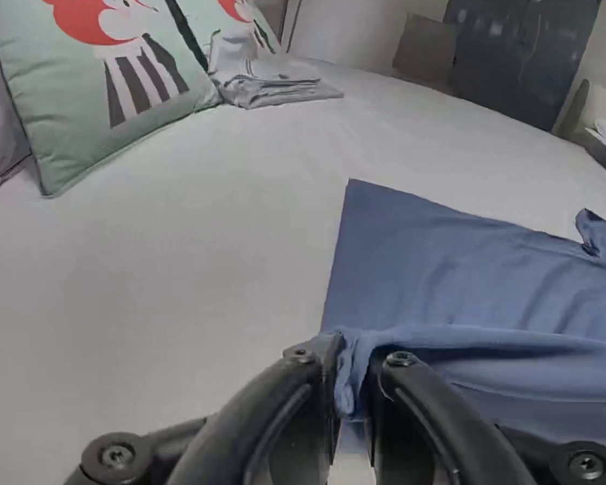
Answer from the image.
deeper object, the blue T-shirt @ column 487, row 288 vs point column 203, row 39 = point column 203, row 39
deeper object, point column 380, row 11 vs the bed @ column 119, row 271 = point column 380, row 11
deeper object, point column 450, row 178 vs point column 591, row 199 = point column 591, row 199
deeper object, point column 197, row 257 vs point column 228, row 25 = point column 228, row 25
viewer distance to point column 216, row 15 (inches) = 25.9
3D dist the blue T-shirt @ column 487, row 288 to the bed @ column 119, row 271 (inches) = 15.1
line length point column 450, row 178 to point column 216, row 15 (inches) = 28.4
